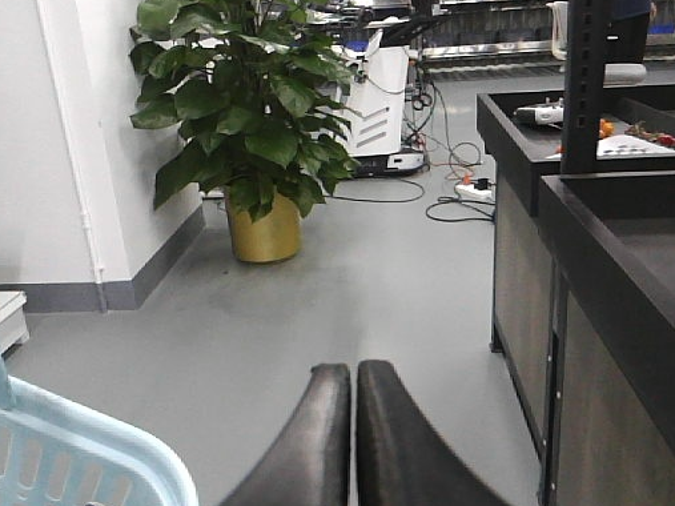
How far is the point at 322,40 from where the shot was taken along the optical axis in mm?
2546

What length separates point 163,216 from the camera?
274.9 centimetres

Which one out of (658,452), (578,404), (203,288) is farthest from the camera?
(203,288)

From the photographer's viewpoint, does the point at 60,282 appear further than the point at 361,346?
Yes

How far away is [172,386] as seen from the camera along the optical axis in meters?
1.942

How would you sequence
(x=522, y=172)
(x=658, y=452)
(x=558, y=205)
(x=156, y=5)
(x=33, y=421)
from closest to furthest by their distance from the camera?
1. (x=33, y=421)
2. (x=658, y=452)
3. (x=558, y=205)
4. (x=522, y=172)
5. (x=156, y=5)

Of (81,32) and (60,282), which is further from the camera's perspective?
(60,282)

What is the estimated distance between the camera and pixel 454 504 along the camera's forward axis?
0.074m

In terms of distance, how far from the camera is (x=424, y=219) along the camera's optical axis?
3242mm

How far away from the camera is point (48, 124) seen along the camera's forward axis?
221.0 centimetres

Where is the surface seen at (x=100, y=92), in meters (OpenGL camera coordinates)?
(-0.790, 0.536, -2.215)

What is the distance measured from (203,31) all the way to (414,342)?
1270 millimetres

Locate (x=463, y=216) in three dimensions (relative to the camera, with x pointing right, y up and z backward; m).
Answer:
(0.621, 0.180, -3.233)

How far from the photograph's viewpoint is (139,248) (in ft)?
8.231

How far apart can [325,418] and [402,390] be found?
0.015 meters

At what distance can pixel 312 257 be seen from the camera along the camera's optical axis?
2.831m

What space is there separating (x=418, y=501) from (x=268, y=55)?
8.201 ft

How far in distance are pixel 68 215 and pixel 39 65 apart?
512mm

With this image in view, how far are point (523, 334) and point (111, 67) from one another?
164.8 cm

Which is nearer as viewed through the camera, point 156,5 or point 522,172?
point 522,172

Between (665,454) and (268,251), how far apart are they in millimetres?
2141

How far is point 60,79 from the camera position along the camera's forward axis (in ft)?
7.064

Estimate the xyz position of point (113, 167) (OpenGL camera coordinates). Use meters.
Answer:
(-0.779, 0.300, -2.312)
